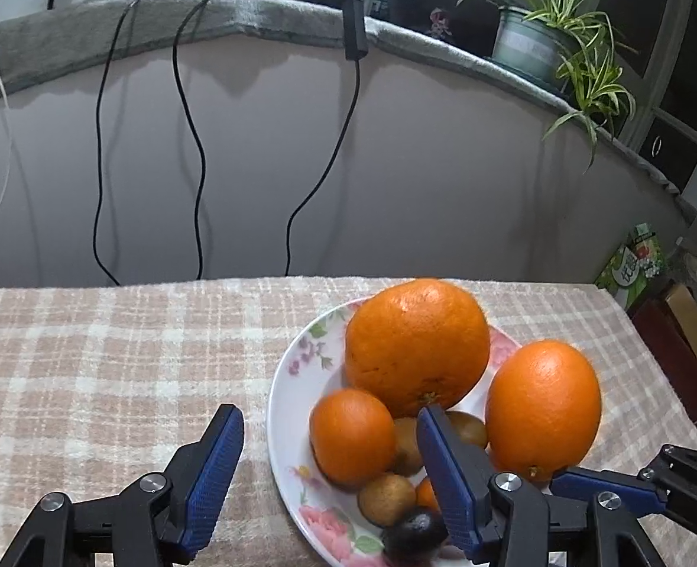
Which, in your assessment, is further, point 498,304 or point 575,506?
point 498,304

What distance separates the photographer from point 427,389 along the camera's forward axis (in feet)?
0.51

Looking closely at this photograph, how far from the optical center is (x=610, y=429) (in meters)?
0.23

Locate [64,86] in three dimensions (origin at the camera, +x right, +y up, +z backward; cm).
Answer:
(-26.8, 20.2, -23.3)

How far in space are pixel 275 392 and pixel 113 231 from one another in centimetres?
34.0

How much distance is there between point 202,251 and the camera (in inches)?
16.67

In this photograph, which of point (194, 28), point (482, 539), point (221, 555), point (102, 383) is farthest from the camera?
point (194, 28)

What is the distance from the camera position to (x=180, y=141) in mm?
325

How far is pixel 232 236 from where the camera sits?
0.42 metres

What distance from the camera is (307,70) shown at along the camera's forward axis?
31.7 cm

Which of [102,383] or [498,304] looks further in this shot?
[498,304]

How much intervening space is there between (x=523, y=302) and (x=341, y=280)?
18.3 cm

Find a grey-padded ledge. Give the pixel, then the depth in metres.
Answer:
[232,19], 0.248 metres

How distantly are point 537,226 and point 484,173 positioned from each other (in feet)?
0.60

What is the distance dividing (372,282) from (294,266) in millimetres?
218

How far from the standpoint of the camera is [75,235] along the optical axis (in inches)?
13.45

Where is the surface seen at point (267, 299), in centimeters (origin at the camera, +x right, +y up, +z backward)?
(-5.4, -1.1, -24.0)

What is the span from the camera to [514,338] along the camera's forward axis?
11.03 inches

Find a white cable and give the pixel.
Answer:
(5, 102)
